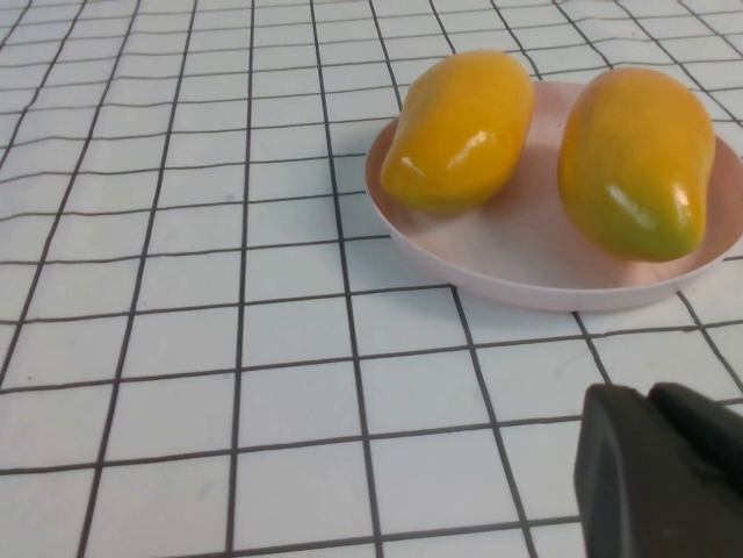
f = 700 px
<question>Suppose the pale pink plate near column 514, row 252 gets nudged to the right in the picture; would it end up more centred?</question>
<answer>no</answer>
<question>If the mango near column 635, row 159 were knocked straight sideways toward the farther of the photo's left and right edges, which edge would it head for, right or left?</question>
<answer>left</answer>
